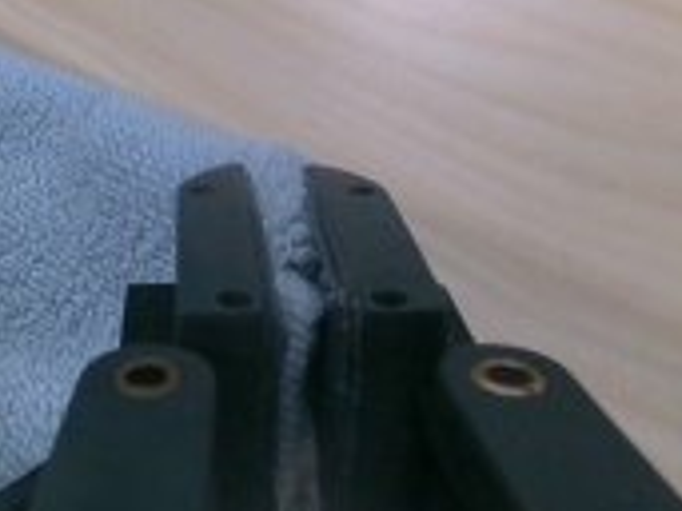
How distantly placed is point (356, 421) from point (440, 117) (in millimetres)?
150

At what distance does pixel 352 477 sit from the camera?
0.271ft

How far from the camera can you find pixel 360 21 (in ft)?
0.805

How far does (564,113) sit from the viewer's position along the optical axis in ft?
0.716

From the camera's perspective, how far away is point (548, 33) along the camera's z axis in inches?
9.24

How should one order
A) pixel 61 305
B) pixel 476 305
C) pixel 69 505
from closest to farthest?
1. pixel 69 505
2. pixel 61 305
3. pixel 476 305

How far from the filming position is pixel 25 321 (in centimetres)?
15.1

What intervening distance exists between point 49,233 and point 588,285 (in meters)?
0.110

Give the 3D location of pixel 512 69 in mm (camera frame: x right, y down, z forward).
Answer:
(43, -48, 228)

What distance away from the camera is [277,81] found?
23.4cm

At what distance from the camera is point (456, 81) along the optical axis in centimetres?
22.8

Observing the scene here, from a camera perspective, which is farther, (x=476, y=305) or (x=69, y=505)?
(x=476, y=305)

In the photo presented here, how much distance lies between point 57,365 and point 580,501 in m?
0.105

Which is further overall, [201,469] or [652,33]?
[652,33]

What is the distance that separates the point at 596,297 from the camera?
0.618 feet

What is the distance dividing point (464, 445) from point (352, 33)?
19.1cm

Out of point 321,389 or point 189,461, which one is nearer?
point 189,461

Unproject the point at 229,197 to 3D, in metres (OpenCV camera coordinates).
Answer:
(-0.013, -0.007, 0.098)

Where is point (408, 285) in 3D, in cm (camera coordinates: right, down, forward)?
(0.6, 0.3, 8.4)

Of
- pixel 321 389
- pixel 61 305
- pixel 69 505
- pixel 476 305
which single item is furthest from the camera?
pixel 476 305

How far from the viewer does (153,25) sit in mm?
254
